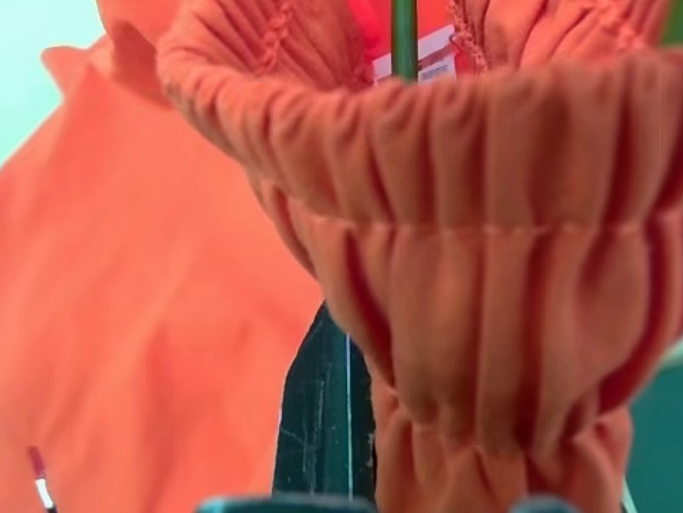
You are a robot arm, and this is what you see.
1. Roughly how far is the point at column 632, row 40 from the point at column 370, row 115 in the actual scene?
Estimated: 41 mm.
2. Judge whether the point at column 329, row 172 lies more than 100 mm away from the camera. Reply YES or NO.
NO.
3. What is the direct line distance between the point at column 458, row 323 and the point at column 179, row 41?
It comes to 51 mm.
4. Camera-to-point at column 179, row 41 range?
74 mm from the camera.
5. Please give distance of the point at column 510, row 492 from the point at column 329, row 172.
roughly 44 mm
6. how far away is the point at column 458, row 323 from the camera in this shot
It's about 66 mm away.
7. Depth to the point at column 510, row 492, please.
The point at column 510, row 492 sits about 66 mm away.
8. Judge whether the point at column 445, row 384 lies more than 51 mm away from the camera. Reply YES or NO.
YES.
